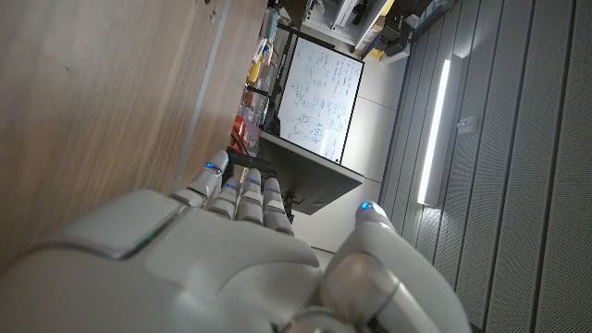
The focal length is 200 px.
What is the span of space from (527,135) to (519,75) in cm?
41.1

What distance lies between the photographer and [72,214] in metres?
0.125

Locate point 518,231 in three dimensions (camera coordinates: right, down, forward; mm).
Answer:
(1270, 313, 1150)

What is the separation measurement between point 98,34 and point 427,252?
208.1 cm

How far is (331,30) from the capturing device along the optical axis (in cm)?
215.3

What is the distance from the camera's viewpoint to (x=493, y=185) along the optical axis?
1.330 meters

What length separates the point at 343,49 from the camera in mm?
2243

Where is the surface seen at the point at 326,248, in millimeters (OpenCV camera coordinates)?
(389, 810, 2333)

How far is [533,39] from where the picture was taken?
51.58 inches

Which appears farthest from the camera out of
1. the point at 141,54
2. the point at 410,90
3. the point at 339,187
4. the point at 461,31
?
the point at 410,90

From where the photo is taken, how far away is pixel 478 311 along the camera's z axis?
1.242 meters

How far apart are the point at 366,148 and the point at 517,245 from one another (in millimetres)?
1456

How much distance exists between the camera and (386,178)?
237.6 cm

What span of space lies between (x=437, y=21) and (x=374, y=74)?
0.766 meters

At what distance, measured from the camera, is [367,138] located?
7.873ft

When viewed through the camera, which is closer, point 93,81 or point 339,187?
point 93,81

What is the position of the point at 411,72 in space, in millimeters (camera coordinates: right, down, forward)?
(1405, -1076, 2417)

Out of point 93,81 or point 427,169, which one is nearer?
point 93,81

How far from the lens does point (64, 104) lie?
4.10 inches

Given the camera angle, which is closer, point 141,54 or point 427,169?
point 141,54

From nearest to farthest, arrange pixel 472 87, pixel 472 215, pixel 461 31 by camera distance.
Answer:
1. pixel 472 215
2. pixel 472 87
3. pixel 461 31

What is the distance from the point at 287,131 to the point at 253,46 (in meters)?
1.526
